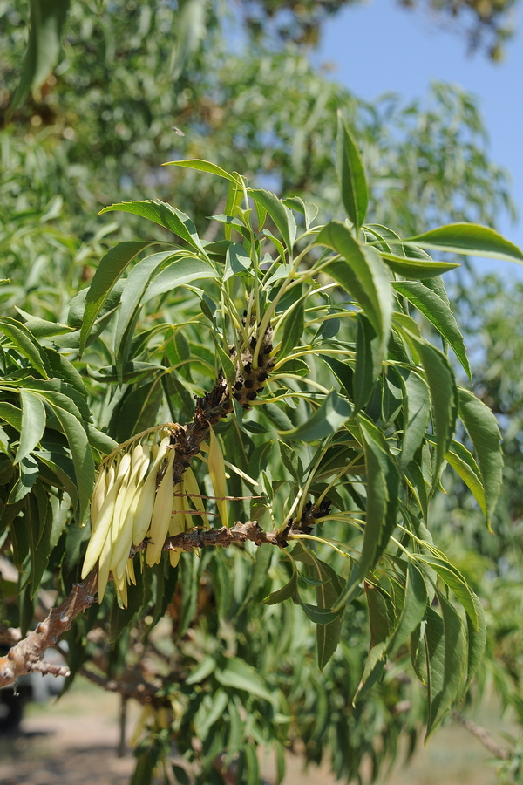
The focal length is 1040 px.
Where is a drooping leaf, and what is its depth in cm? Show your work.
Position in the image: (449, 667)
Endpoints: (428, 737), (449, 603)
Size in pixels = √((449 − 428)² + (737 − 603)²) = 136 px
Actual size ≈ 4.2 cm
Depth = focal length × actual size / size in pixels = 1040 × 4.2 / 136 = 32.1 cm
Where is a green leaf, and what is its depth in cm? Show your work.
Position in the image: (375, 504)
Endpoints: (349, 600), (380, 431)
Size in pixels = √((380 − 349)² + (600 − 431)²) = 172 px
Actual size ≈ 5.0 cm
Depth = focal length × actual size / size in pixels = 1040 × 5.0 / 172 = 30.2 cm
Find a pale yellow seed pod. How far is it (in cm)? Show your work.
Position in the image: (129, 515)
Endpoints: (116, 574), (145, 450)
Size in pixels = √((145 − 116)² + (574 − 450)²) = 127 px
Actual size ≈ 4.1 cm
Depth = focal length × actual size / size in pixels = 1040 × 4.1 / 127 = 33.6 cm
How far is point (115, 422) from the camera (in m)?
0.417
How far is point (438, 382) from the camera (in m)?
0.300
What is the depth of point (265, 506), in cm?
37.4
